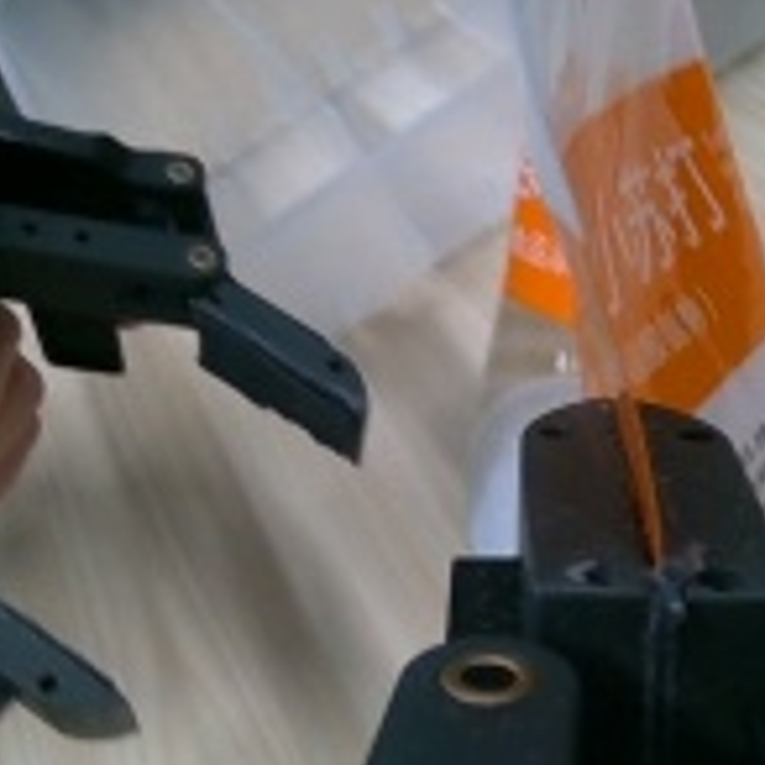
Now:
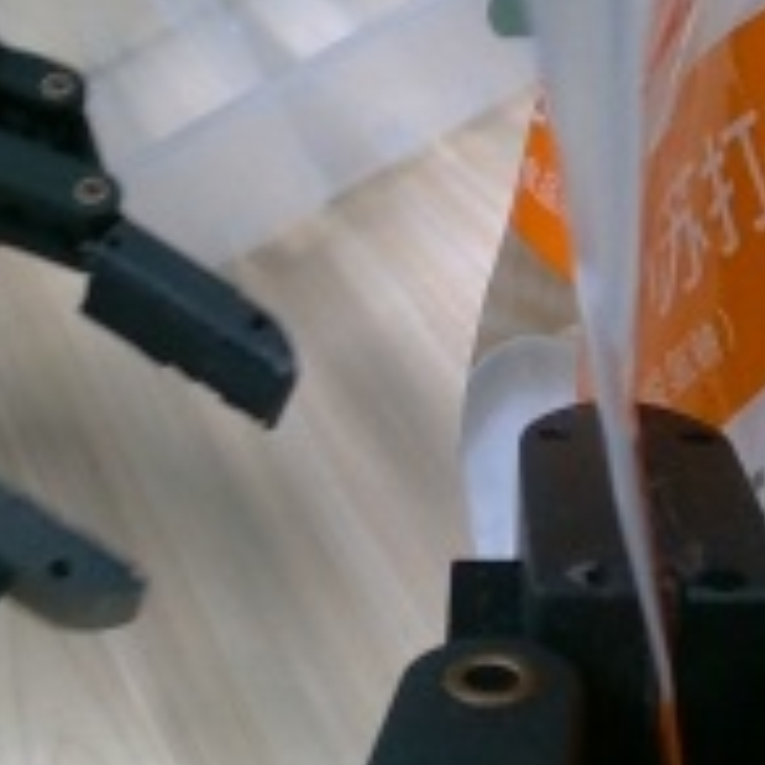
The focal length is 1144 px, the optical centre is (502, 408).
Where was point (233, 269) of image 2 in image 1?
[347, 336]
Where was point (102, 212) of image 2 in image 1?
[209, 274]
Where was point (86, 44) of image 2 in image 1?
[210, 146]
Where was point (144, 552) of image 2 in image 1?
[276, 606]
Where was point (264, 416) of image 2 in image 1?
[349, 453]
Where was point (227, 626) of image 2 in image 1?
[354, 670]
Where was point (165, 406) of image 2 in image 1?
[291, 468]
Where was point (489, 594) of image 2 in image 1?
on the gripper
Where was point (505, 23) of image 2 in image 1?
hidden
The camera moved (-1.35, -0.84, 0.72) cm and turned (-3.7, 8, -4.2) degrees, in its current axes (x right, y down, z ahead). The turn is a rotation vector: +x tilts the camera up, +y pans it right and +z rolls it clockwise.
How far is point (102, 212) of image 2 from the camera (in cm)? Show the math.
In image 1: (209, 274)
Lens distortion: small
With the camera's turn undone = (209, 274) rotated by (3.7, -8, 4.2) degrees = (41, 162)
Disparity in x = 41 - 102 = -61 px
Pixels from centre = 41 - 502 = -461 px
Depth = (focal length * move right - pixels from centre * move ahead) / disparity = (1144 * (-1.35) - (-461) * 0.72) / (-61) = (-1544.4 - (-331.92)) / (-61) = -1212.48 / (-61) = 19.9 cm
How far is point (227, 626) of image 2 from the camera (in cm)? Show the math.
In image 1: (354, 670)
Lens distortion: small
With the camera's turn undone = (354, 670) rotated by (3.7, -8, 4.2) degrees = (174, 582)
Disparity in x = 174 - 227 = -53 px
Pixels from centre = 174 - 502 = -328 px
Depth = (focal length * move right - pixels from centre * move ahead) / disparity = (1144 * (-1.35) - (-328) * 0.72) / (-53) = (-1544.4 - (-236.16)) / (-53) = -1308.24 / (-53) = 24.7 cm
